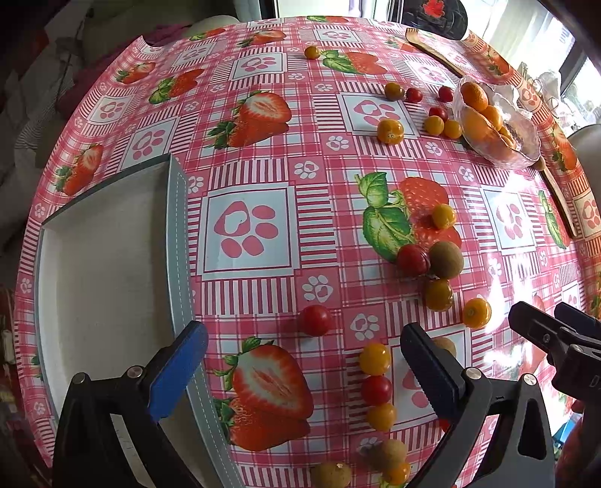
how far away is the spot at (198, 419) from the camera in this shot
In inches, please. 3.9 in
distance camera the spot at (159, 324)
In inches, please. 5.5 in
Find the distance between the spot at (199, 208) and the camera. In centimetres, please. 16.9 cm
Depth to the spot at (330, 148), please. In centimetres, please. 18.0 cm
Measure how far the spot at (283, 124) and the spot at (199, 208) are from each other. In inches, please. 4.3 in
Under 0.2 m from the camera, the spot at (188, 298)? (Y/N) Y
